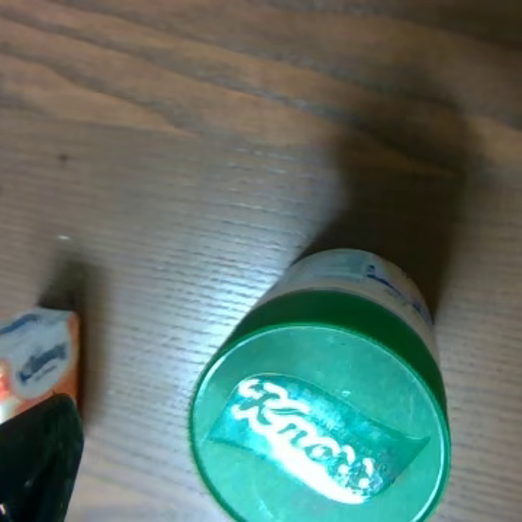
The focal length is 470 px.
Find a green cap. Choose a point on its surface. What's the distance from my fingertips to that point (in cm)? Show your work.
Where the fingertips would meet: pixel (307, 431), depth ≈ 9.5 cm
Green cap: pixel (321, 444), depth ≈ 11.5 cm
Forward = object depth − fingertip depth = 11.5 − 9.5 = 2.0 cm
Right of the fingertips ≈ 0.3 cm
Down from the fingertips ≈ 1.1 cm
Total distance = √(forward² + right² + down²) = √(2.0² + 0.3² + 1.1²) = 2.3 cm
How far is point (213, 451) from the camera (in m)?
0.120
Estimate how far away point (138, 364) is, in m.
0.218
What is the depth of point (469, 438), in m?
0.196
